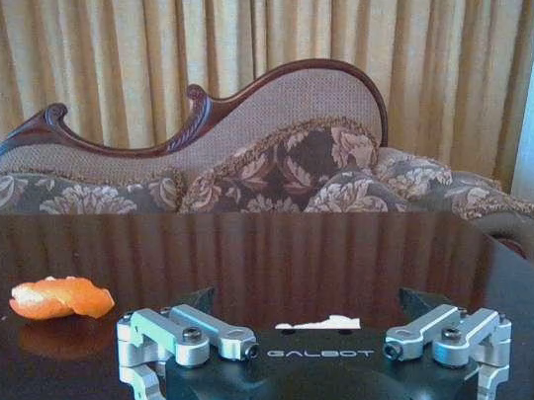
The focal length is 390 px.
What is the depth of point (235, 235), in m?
0.429
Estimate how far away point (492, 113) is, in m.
2.235
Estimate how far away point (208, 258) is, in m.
0.376
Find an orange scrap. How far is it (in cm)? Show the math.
Position in the image: (60, 299)
Edge pixels: (62, 279), (62, 317)
Span in the image = 317 - 279 = 38 px
True span: about 2.6 cm
Distance = focal length * true span / span in the image = 390 * 2.6 / 38 = 26.7 cm
